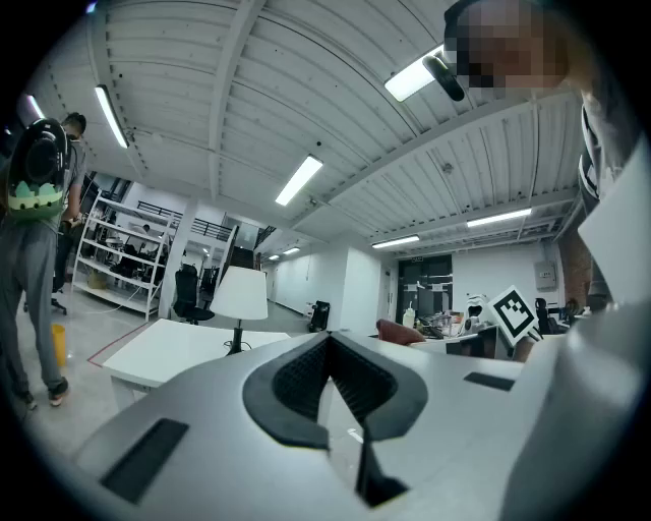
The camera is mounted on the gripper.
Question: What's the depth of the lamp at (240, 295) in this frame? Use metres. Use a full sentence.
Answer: The camera is separated from the lamp at (240, 295) by 0.47 m.

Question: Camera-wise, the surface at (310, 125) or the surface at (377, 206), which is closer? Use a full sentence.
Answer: Between the surface at (310, 125) and the surface at (377, 206), the lens is nearest to the surface at (310, 125).

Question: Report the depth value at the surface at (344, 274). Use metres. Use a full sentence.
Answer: From the viewpoint of this photo, the surface at (344, 274) is 3.70 m away.

